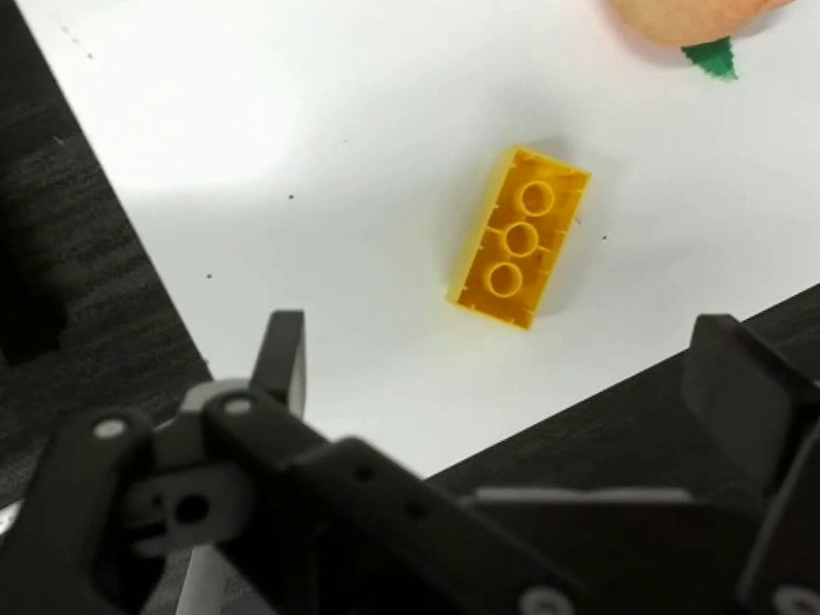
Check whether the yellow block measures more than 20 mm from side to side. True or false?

true

